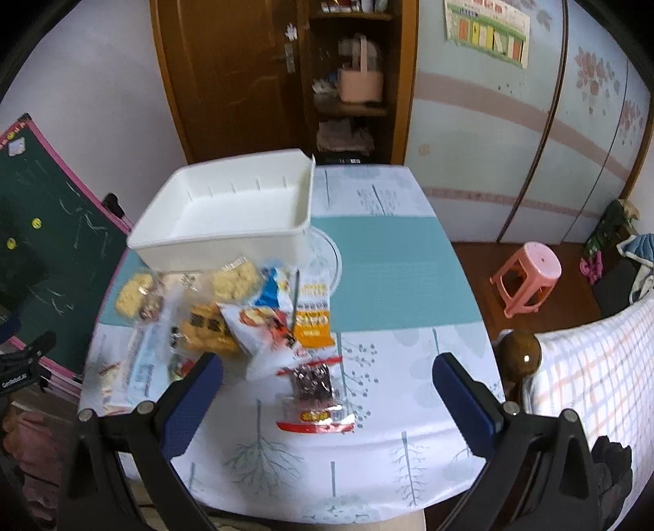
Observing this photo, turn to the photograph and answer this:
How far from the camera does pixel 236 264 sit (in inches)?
12.48

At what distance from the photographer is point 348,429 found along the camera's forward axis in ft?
0.777

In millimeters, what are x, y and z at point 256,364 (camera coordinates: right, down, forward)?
(-68, 80, 224)

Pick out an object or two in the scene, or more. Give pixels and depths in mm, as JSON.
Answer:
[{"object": "white rectangular plastic bin", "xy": [229, 212], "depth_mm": 469}, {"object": "table", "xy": [409, 285], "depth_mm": 348}, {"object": "pink stool", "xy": [527, 277], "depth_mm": 845}, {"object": "dark snack packet", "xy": [313, 392], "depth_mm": 251}]

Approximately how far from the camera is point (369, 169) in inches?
21.67

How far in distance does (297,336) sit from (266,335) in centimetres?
5.7

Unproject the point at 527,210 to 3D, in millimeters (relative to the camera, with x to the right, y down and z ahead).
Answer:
(1166, -412, 1070)

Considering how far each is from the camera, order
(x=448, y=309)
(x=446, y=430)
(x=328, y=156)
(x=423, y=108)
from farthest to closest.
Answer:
1. (x=328, y=156)
2. (x=423, y=108)
3. (x=448, y=309)
4. (x=446, y=430)

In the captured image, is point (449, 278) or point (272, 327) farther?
point (449, 278)

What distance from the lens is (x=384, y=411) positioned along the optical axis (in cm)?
24.7

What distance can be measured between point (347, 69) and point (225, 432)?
1186mm

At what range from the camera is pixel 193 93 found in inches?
40.71

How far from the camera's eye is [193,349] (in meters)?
0.241

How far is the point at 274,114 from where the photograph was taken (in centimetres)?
124.4

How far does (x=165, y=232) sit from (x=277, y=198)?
0.242 meters

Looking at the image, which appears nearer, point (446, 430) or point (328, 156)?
point (446, 430)

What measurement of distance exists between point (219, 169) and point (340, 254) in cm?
32.1

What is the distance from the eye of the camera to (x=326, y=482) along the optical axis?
0.199 metres
